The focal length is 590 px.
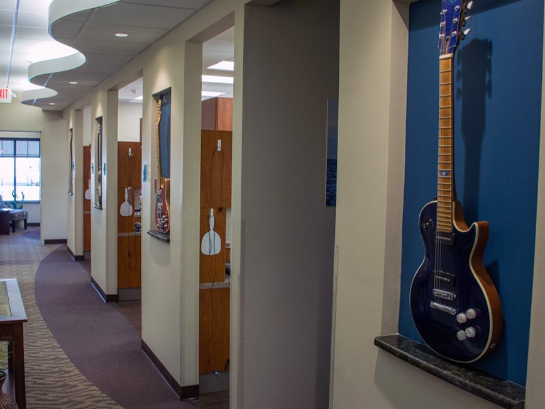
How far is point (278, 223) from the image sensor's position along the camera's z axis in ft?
11.9

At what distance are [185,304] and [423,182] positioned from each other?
108 inches

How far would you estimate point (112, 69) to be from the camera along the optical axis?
661cm

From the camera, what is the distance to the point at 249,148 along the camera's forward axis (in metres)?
3.46

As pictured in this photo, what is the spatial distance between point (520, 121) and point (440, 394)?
0.94 m

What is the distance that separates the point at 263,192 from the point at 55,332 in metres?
3.71

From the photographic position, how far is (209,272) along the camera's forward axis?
4.63 metres

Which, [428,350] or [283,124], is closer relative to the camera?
[428,350]

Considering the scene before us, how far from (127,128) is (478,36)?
11.3 meters

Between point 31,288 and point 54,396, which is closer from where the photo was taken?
point 54,396

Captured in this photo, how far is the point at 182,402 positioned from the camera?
4398mm

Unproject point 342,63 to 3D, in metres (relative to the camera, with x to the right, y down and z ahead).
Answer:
(0.30, -0.61, 2.53)

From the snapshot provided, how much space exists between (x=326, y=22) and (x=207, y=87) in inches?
247

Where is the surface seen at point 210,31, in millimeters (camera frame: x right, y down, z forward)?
(-430, -1197, 4041)

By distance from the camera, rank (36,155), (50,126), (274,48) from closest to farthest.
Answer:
(274,48) → (50,126) → (36,155)

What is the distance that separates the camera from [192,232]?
4.49 m

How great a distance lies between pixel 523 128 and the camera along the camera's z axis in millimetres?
1790

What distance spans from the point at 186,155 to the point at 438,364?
2.93m

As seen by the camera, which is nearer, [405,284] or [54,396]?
[405,284]

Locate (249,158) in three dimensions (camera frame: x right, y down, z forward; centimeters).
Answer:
(-13, -27, 346)

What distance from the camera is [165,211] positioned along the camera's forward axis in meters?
4.91

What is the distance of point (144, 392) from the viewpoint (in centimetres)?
458

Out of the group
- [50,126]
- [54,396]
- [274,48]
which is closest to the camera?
[274,48]
